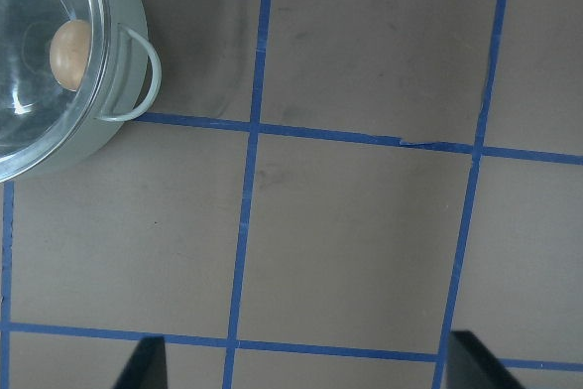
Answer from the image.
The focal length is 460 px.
For the fingertips to be even with the egg, the arm must advance 236 mm.
In its own frame, the gripper should go toward the egg by 177 mm to the left and 144 mm up.
